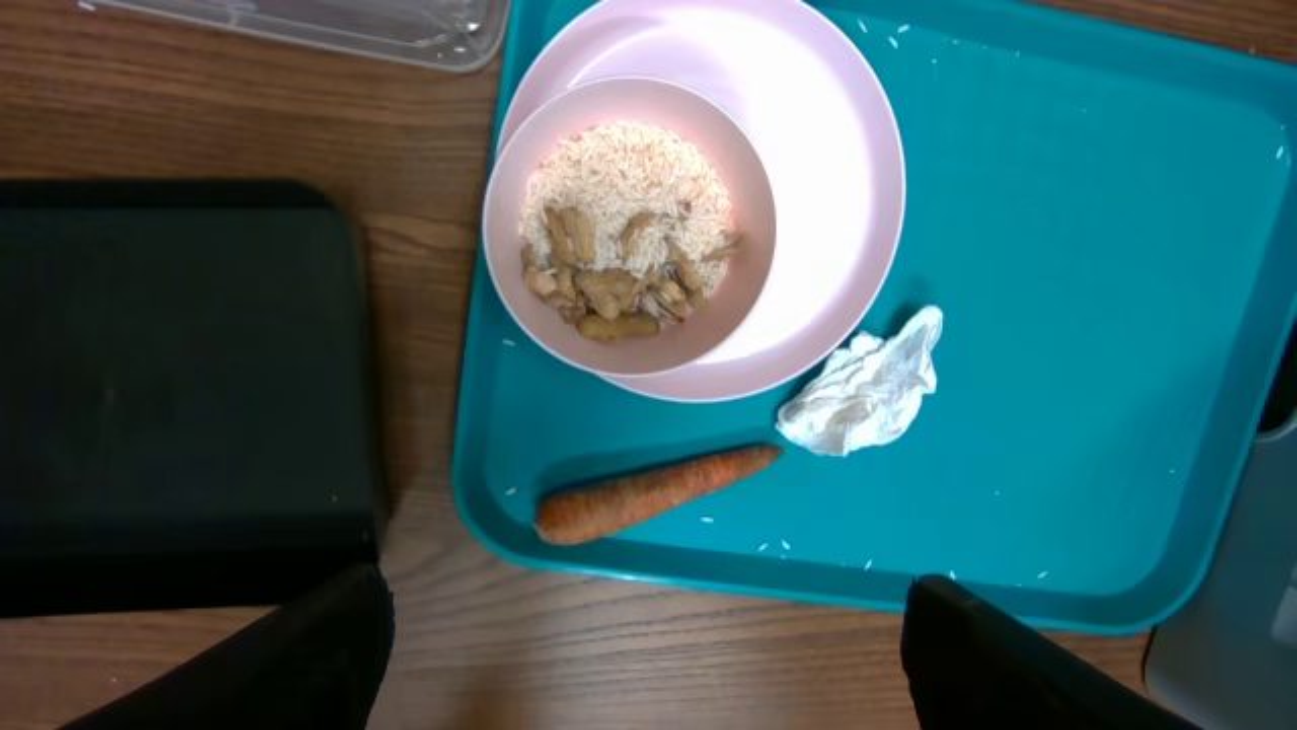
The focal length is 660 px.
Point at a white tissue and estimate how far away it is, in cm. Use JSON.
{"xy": [862, 390], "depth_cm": 32.1}
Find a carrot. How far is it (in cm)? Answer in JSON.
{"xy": [653, 493], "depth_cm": 32.2}
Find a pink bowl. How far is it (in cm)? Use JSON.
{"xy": [744, 228], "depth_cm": 28.9}
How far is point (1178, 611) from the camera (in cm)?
38.0
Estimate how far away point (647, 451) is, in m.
0.337
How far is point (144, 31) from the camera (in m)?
0.282
